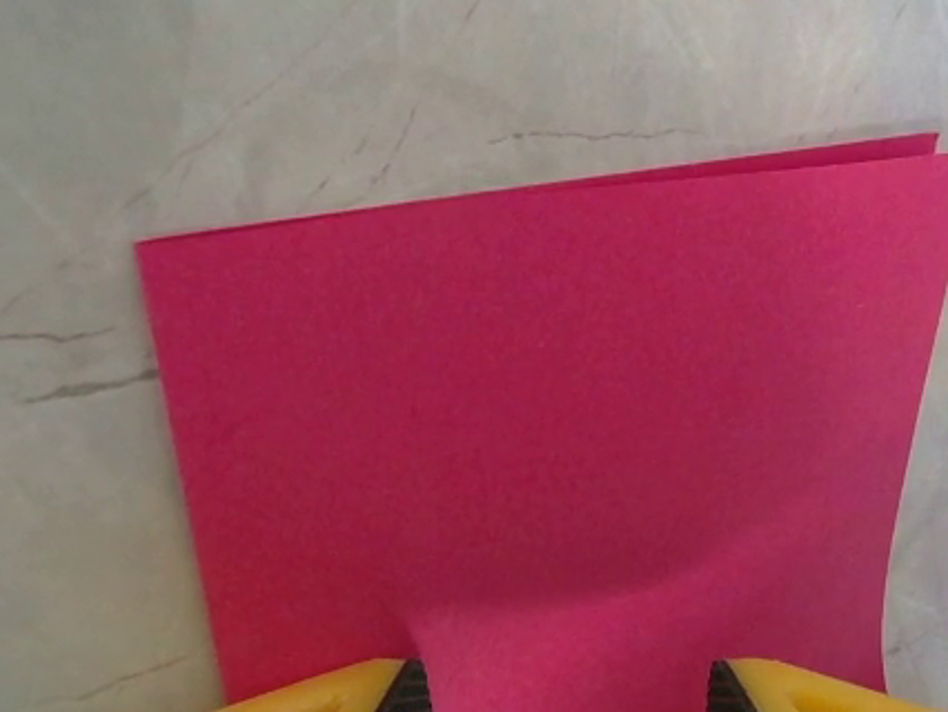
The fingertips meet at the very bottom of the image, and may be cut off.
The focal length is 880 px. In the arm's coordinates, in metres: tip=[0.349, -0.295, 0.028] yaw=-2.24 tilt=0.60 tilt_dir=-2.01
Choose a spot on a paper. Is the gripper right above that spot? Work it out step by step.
Paper: pixel (557, 441)
Where the gripper would land: (522, 660)
Gap right in the picture: about 0.005 m
Gap up in the picture: about 0.027 m
Picture right, in the arm's axes = (cos(yaw), sin(yaw)) = (cos(-2.24), sin(-2.24)) = (-0.620, -0.784)
Picture up, in the arm's axes = (-sin(yaw), cos(yaw)) = (0.784, -0.620)
Move = gap right * picture right + gap up * picture up = 0.005 * (-0.620, -0.784) + 0.027 * (0.784, -0.620) = (0.018, -0.021) m
Target = tip + move = (0.349, -0.295) + (0.018, -0.021) = (0.367, -0.316) m
Distance to move = sqrt(0.018^2 + (-0.021)^2) = 0.028 m
Lined up (within 0.02 m)? 0.028 >= 0.02, so no
